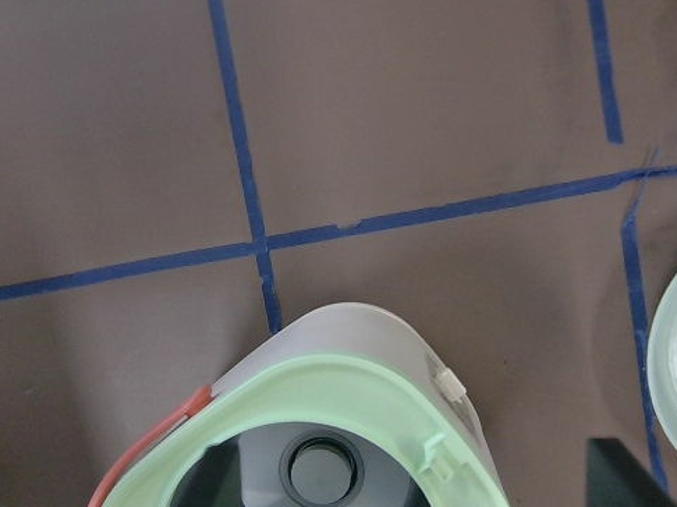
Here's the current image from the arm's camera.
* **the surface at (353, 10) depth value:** 42 cm
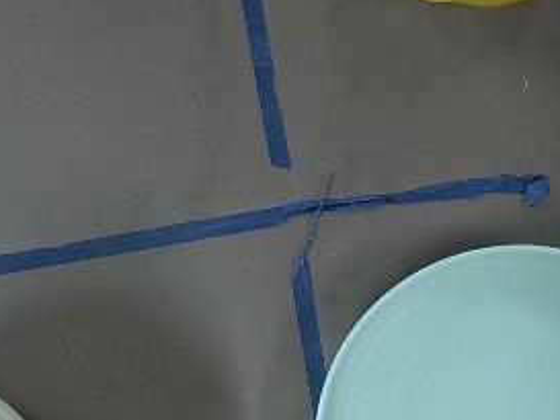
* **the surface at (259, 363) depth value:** 49 cm
